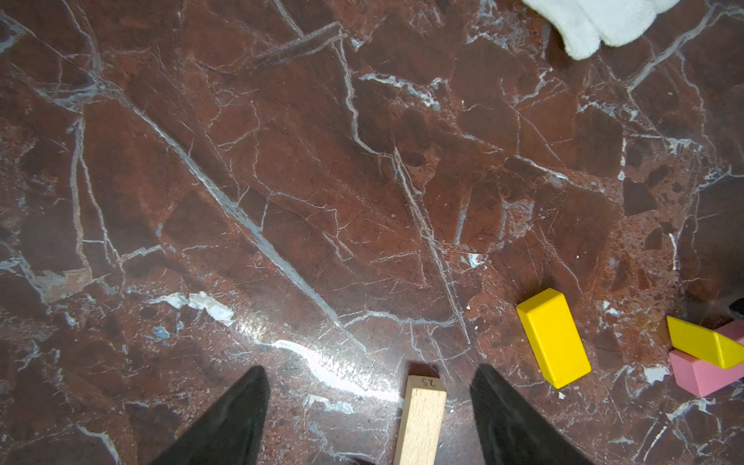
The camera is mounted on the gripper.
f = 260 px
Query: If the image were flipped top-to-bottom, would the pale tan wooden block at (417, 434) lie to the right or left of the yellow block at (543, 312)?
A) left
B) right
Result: A
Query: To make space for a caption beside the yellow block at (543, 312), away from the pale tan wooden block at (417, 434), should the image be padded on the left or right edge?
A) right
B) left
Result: A
